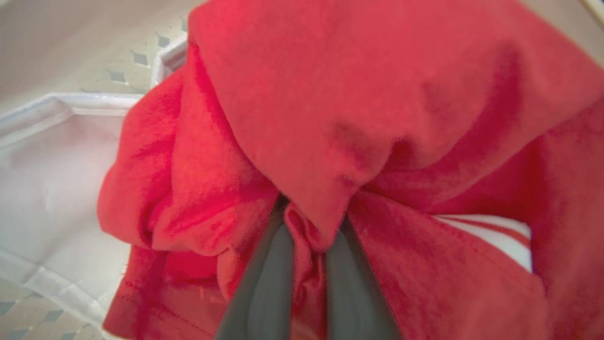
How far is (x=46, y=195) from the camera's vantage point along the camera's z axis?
0.293 feet

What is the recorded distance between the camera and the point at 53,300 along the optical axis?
3.79 inches

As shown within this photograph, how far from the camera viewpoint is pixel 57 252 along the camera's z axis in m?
0.10

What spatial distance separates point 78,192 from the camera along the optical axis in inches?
3.94

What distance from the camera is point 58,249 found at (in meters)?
0.10

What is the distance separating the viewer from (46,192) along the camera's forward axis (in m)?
0.09

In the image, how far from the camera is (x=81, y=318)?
10.3 cm
